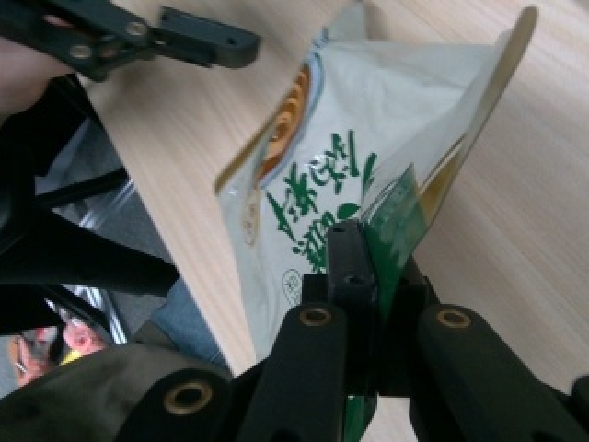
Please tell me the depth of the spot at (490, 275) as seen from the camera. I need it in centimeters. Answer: I'd say 15.3 cm.
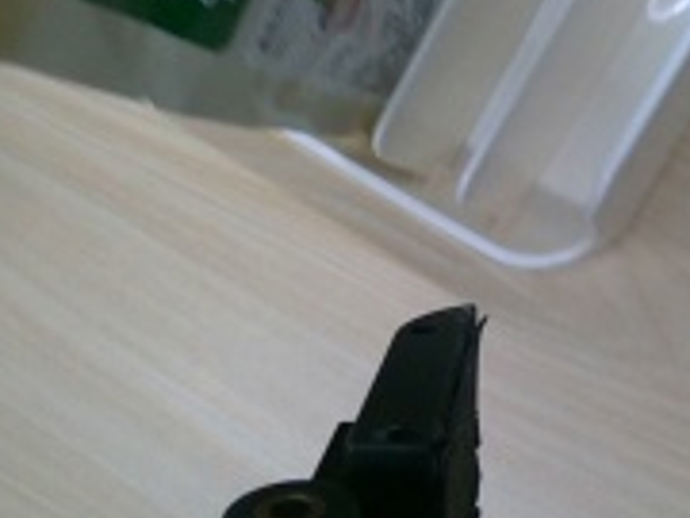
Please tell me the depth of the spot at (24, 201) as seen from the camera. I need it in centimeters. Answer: I'd say 33.7 cm.
